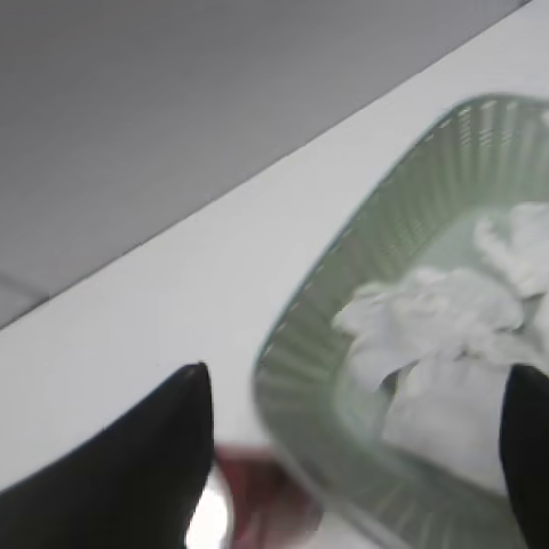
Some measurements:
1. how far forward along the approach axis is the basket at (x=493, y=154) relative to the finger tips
196 mm
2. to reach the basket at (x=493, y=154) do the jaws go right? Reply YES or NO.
YES
